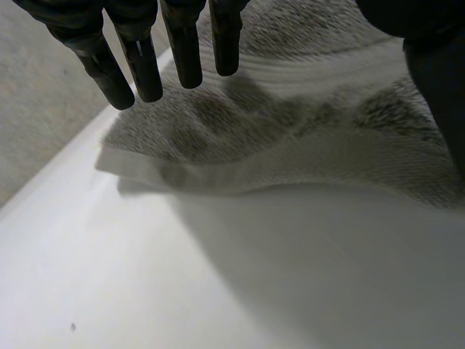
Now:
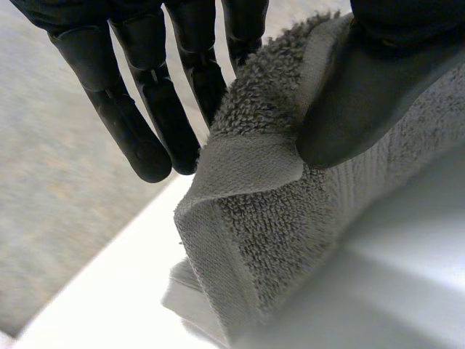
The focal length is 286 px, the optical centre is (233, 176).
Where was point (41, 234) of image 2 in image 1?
out of view
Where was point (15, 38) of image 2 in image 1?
out of view
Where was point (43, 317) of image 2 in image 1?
[4, 213]
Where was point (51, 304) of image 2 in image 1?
[11, 202]
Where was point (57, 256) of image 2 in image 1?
[9, 156]
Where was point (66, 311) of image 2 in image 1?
[26, 207]
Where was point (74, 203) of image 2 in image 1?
[21, 101]
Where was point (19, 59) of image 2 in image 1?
out of view
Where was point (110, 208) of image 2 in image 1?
[63, 109]
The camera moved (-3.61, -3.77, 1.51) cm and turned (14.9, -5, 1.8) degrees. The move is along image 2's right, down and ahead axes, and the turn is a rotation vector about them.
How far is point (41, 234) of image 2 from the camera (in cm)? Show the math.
In image 1: out of view, so can't triangulate
Estimated depth ≈ 56.2 cm
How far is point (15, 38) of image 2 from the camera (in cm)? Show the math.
In image 1: out of view, so can't triangulate
Estimated depth ≈ 52.7 cm
